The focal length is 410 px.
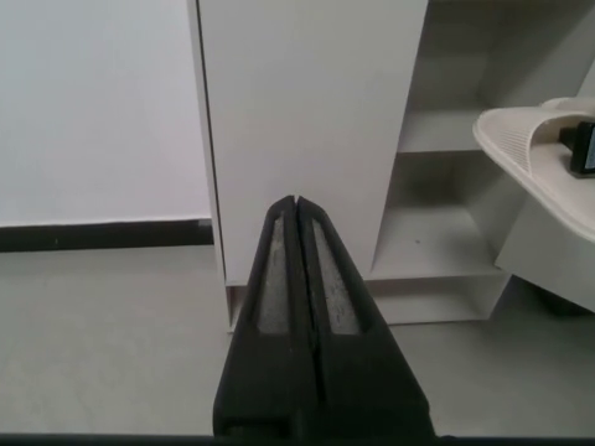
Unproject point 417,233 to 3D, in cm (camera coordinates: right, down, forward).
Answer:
(20.7, 1.9, 73.0)

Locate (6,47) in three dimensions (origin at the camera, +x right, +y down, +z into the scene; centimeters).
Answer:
(-46.4, -28.1, 60.6)

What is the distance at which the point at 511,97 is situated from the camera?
0.65 m

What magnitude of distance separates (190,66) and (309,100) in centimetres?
29.6

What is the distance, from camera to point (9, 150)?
2.284ft

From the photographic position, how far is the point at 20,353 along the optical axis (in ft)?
2.15

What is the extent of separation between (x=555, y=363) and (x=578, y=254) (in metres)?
0.25

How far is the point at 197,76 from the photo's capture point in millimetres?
422

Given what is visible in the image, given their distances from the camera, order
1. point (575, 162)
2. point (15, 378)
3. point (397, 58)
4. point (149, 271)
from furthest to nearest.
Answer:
point (149, 271), point (15, 378), point (397, 58), point (575, 162)

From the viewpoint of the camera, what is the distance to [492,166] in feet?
2.25

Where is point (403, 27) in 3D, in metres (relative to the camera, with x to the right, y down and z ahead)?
(0.110, -0.205, 0.436)

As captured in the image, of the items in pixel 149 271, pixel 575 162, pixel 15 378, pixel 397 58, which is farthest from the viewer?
pixel 149 271

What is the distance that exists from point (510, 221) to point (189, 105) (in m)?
0.55

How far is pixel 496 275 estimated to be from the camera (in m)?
0.71

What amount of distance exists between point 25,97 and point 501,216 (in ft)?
2.66

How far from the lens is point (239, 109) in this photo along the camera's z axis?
1.506ft

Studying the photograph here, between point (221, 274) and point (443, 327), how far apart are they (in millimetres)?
434

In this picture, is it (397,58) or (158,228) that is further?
(158,228)

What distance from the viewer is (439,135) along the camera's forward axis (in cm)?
61.7

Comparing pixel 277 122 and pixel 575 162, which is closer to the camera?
pixel 575 162

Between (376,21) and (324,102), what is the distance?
0.10 meters

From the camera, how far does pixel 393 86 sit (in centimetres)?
47.1

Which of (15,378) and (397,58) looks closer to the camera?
(397,58)
